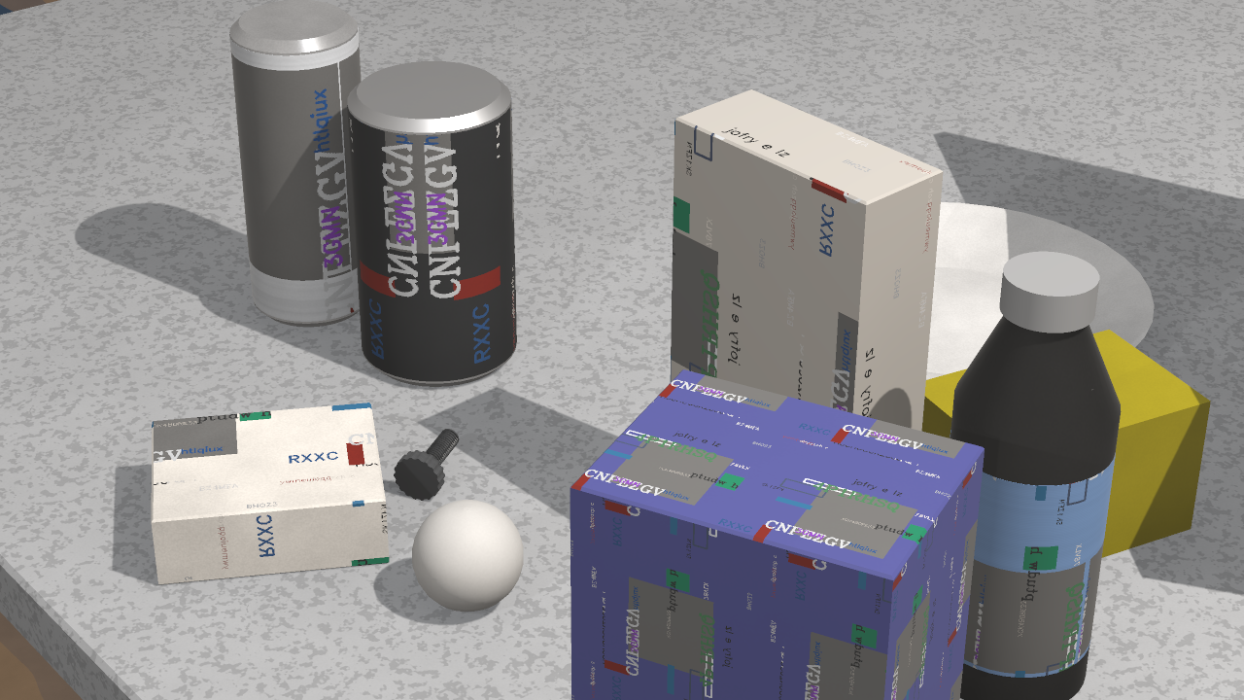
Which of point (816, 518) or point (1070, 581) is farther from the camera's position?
point (1070, 581)

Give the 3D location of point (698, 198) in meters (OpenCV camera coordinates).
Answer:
(0.026, -0.052, 0.794)

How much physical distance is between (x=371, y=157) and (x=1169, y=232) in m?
0.40

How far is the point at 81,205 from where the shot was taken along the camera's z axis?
43.38 inches

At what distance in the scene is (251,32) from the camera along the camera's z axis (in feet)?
3.08

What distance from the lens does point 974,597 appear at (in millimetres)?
758

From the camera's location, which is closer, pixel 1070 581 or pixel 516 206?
pixel 1070 581

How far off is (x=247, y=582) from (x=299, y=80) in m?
0.22

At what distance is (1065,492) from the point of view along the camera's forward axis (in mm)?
730

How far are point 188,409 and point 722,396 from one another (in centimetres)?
37.1

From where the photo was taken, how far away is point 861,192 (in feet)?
2.42

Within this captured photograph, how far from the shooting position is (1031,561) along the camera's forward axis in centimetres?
74.2

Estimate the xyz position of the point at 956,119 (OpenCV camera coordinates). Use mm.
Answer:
(174, -120, 1193)

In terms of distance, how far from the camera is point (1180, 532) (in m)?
0.87

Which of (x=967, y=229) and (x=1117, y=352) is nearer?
(x=1117, y=352)

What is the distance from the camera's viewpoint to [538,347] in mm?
986

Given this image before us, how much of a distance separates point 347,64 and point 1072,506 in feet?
1.23

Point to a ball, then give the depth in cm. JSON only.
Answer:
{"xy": [467, 555], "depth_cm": 79.7}
